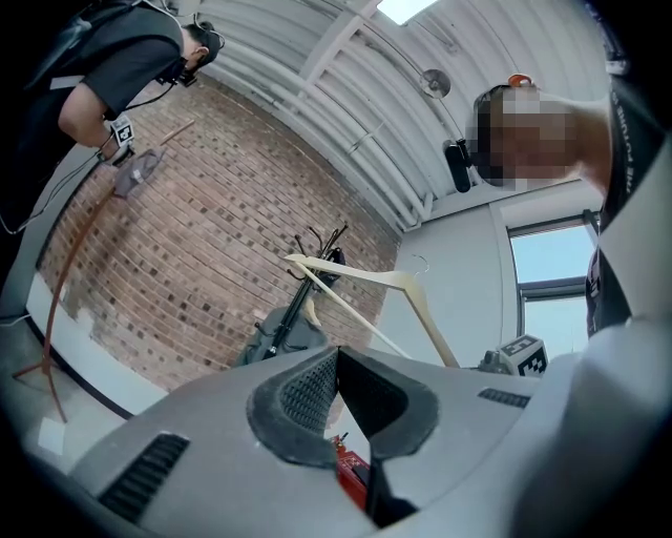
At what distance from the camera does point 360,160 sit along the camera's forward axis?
1.219m

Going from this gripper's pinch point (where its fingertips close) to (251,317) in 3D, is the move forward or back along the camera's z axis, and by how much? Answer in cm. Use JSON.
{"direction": "forward", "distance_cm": 78.7}

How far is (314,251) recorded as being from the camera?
3.956 ft

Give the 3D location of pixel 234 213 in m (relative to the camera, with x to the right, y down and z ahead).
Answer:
(-0.661, -0.354, 0.894)

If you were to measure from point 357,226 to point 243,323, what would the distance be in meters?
1.250

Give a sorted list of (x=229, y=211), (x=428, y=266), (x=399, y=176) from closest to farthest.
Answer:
(x=229, y=211)
(x=399, y=176)
(x=428, y=266)

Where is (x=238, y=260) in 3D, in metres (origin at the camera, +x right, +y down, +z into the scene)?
(-0.607, -0.052, 0.893)

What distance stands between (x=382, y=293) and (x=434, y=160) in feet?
4.873

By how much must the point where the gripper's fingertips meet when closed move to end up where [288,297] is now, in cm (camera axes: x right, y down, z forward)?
(-34.0, 14.9, 94.0)

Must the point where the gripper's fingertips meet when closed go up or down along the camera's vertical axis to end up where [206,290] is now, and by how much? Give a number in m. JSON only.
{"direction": "down", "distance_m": 0.075}

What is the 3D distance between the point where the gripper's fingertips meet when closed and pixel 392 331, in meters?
1.455

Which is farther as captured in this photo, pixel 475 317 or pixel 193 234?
pixel 475 317

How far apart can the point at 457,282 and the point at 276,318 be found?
1.406 metres

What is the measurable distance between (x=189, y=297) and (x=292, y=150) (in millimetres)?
1364

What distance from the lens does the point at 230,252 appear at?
86.7cm

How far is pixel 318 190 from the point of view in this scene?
4.224 feet

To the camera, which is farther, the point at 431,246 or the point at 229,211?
the point at 431,246

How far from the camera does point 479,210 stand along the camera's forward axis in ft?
4.125

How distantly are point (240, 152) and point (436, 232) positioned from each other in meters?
1.985

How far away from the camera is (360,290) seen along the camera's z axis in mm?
1432

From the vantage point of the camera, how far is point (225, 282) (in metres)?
0.834

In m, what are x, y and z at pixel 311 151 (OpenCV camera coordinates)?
(-0.239, -1.099, 1.287)

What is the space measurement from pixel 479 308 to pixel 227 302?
171.0cm

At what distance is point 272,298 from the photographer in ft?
3.241

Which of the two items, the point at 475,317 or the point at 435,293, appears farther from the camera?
the point at 435,293

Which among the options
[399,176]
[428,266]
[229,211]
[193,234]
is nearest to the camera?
[193,234]

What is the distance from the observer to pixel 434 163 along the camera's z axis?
50.92 inches
